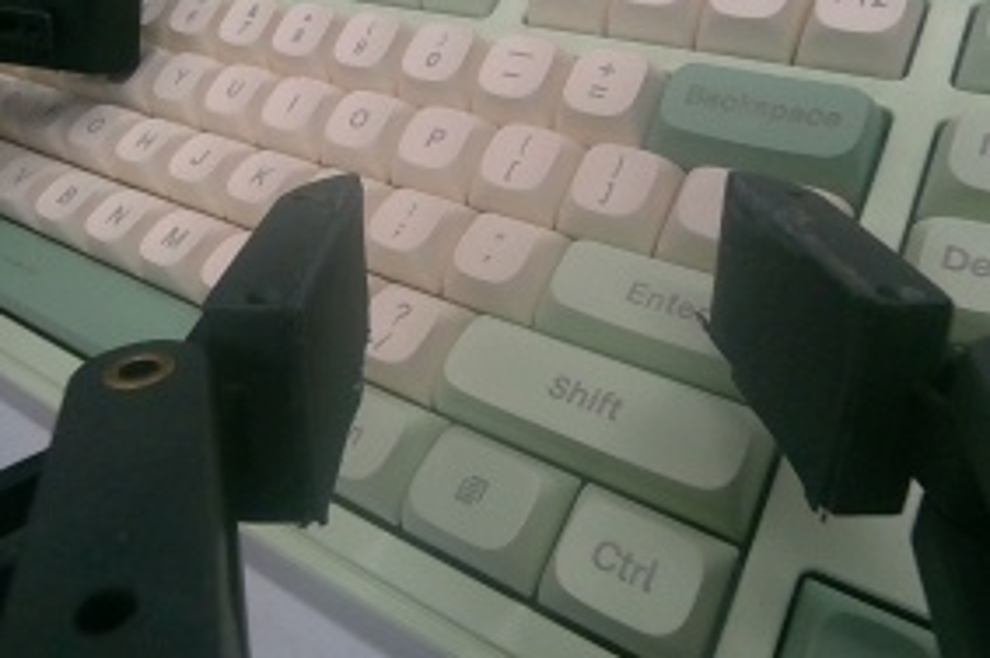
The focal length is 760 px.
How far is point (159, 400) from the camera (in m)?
0.06
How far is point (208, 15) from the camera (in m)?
0.19
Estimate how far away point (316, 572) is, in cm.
11.7
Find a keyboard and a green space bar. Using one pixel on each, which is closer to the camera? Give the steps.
Keyboard: pixel (977, 82), depth ~ 12.3 cm
Green space bar: pixel (85, 302), depth ~ 15.3 cm
Compare the depths: 12.3 < 15.3
Closer: keyboard
